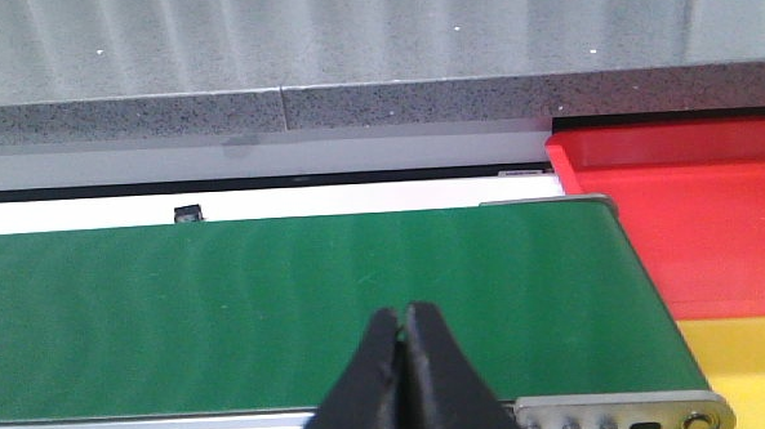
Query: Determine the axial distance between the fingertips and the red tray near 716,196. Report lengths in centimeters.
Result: 36.4 centimeters
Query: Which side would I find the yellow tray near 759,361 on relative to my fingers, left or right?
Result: right
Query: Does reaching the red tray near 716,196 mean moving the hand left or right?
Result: right
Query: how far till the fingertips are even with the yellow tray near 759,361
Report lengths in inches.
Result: 7.1 inches
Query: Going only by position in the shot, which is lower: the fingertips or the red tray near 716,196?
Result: the fingertips
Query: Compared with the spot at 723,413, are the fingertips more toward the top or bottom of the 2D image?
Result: top
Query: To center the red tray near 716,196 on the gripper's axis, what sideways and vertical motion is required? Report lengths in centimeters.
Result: 23.8 centimeters to the right, 11.3 centimeters down
